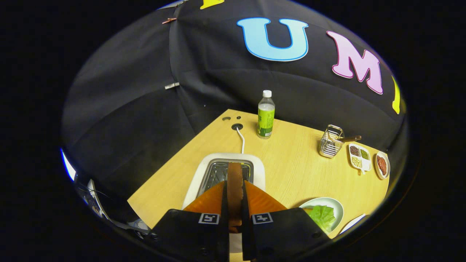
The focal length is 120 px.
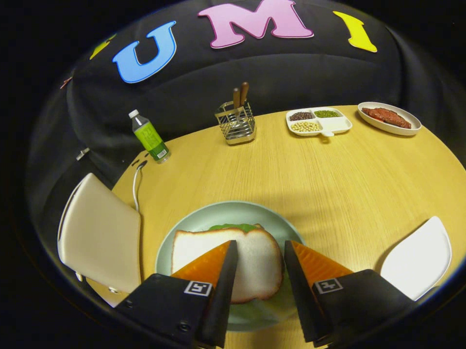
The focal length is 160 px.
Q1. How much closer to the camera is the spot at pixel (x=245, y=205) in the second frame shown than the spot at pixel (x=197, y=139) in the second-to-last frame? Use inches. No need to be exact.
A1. 12 inches

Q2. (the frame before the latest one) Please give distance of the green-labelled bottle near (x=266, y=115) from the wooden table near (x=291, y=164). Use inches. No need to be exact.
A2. 9 inches

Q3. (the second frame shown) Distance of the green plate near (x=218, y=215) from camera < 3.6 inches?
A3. Nope

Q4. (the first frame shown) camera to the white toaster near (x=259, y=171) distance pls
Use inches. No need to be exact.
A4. 7 inches

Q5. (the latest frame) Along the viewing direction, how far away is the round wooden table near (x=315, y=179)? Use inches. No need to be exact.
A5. 9 inches

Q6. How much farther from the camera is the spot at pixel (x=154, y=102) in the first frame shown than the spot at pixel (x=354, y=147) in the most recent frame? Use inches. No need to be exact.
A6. 14 inches

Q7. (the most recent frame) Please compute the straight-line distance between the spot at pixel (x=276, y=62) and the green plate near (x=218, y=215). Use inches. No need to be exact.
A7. 21 inches

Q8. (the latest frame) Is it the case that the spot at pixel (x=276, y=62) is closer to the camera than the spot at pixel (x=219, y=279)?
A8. Nope

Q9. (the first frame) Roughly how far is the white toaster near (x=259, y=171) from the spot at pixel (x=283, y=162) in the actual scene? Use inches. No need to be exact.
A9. 9 inches

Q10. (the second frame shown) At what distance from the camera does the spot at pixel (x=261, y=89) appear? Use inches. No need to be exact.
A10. 18 inches

